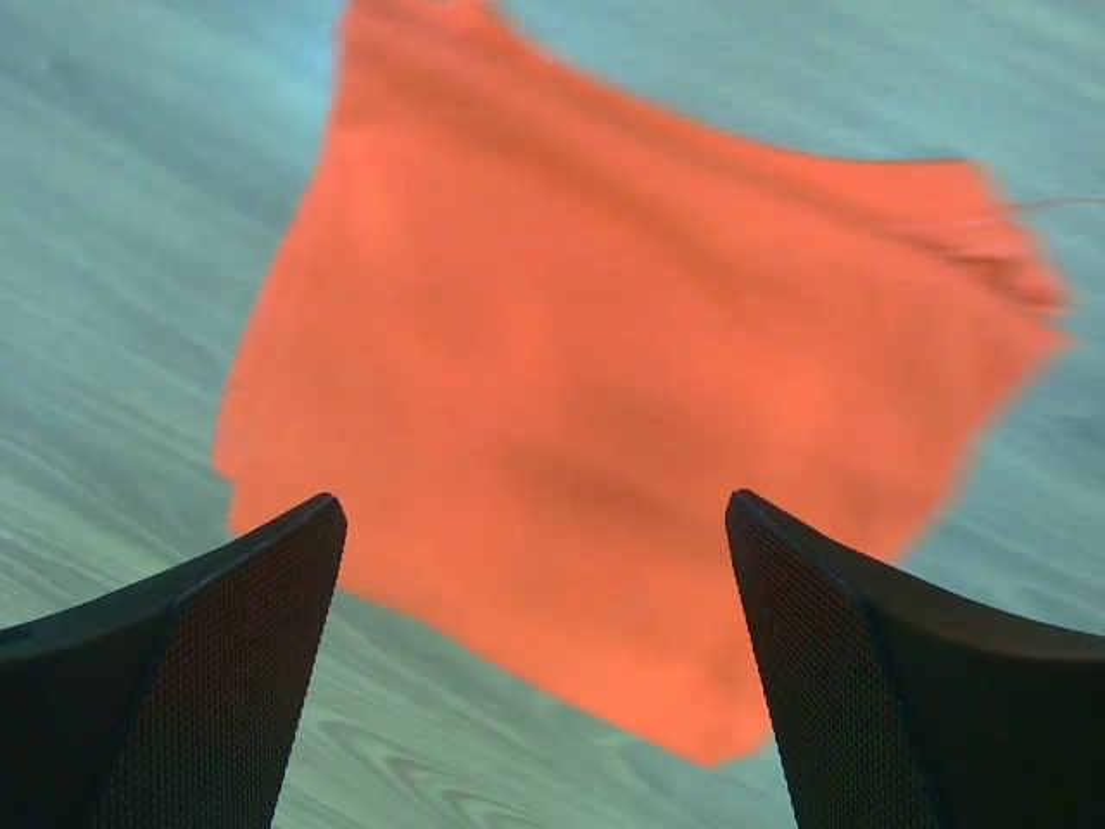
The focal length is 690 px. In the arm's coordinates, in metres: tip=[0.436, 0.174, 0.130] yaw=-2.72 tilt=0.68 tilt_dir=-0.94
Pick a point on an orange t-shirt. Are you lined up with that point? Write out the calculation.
Orange t-shirt: pixel (561, 311)
Spot straight below the gripper: (591, 411)
Error right in the image ≈ -0.010 m
Error up in the image ≈ 0.036 m
Image right, in the arm's axes = (cos(yaw), sin(yaw)) = (cos(-2.72), sin(-2.72)) = (-0.912, -0.409)
Image up, in the arm's axes = (-sin(yaw), cos(yaw)) = (0.409, -0.912)
Move = error right × image right + error up × image up = -0.010 × (-0.912, -0.409) + 0.036 × (0.409, -0.912) = (0.024, -0.029) m
Target = tip + move = (0.436, 0.174) + (0.024, -0.029) = (0.460, 0.145) m
Length of the move = √(0.024² + (-0.029)²) = 0.038 m
Lined up (within 0.02 m)? 0.038 ≥ 0.02, so no
